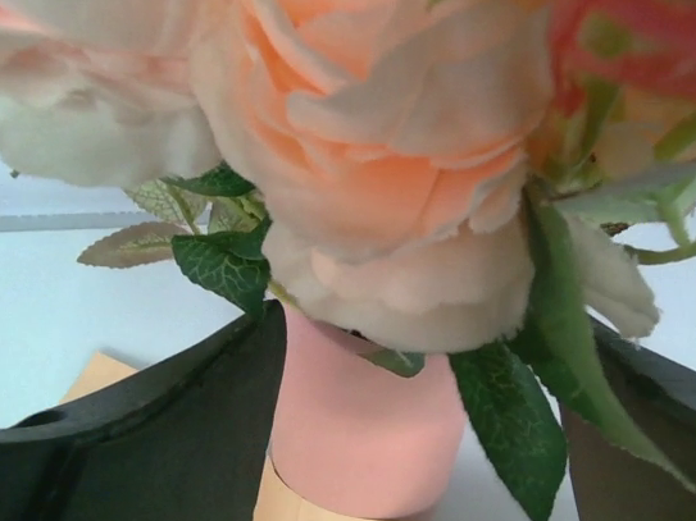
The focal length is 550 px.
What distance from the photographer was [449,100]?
64mm

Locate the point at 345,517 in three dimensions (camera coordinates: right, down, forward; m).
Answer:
(0.000, 0.136, 0.296)

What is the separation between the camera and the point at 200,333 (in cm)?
51.4

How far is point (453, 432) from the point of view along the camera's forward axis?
26.0 cm

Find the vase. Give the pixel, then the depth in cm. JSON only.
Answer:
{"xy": [362, 430], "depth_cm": 22.9}

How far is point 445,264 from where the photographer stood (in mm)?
72

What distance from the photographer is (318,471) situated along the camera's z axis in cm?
27.0

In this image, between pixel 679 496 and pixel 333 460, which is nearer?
pixel 679 496

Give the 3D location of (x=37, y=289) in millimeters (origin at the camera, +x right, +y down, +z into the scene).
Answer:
(-279, 26, 540)

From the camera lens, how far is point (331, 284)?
0.078m

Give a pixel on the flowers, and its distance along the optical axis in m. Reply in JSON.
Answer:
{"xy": [387, 156], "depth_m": 0.068}

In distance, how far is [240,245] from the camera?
0.125 m

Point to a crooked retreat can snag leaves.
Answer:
[503,419]

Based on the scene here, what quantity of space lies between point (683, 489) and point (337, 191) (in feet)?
0.196

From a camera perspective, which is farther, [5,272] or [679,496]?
[5,272]

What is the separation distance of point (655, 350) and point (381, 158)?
0.550 m

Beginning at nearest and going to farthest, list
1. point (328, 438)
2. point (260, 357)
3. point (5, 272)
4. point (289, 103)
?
point (289, 103), point (260, 357), point (328, 438), point (5, 272)

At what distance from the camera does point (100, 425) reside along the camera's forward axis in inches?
2.93
